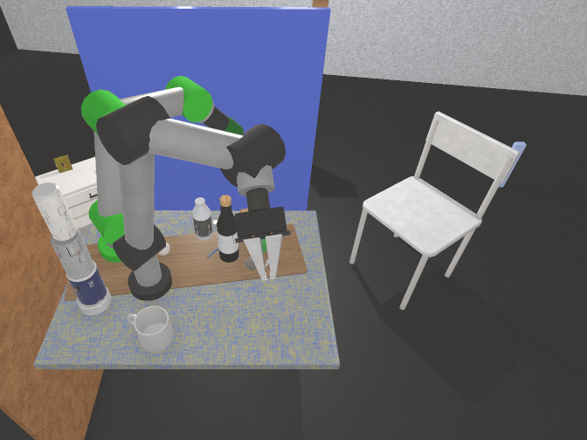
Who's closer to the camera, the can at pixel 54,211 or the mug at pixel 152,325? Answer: The can
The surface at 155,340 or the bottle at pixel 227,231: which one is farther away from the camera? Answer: The bottle at pixel 227,231
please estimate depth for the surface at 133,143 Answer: 66.4 centimetres
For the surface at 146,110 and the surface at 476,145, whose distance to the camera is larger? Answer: The surface at 476,145
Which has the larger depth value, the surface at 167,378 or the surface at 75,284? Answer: The surface at 167,378
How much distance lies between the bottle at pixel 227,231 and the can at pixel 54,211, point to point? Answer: 44.3 centimetres
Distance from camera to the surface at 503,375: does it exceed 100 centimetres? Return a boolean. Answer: True
